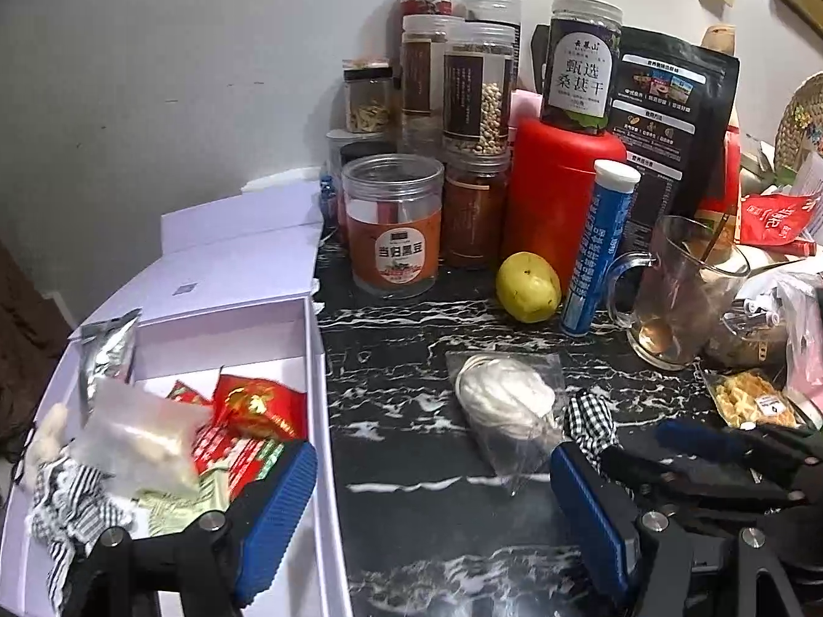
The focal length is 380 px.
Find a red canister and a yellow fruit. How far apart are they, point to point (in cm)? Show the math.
Red canister: pixel (552, 178), depth ≈ 26.9 cm
Yellow fruit: pixel (528, 289), depth ≈ 28.4 cm
Difference in the image plane ≈ 9.2 cm
Depth difference = 28.4 - 26.9 = 1.5 cm
Total distance = √(difference in the image plane² + depth difference²) = √(9.2² + 1.5²) = 9.3 cm
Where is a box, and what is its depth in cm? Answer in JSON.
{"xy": [224, 297], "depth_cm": 24.2}
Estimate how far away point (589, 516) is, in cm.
8.1
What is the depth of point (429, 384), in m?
0.27
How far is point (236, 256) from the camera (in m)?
0.32
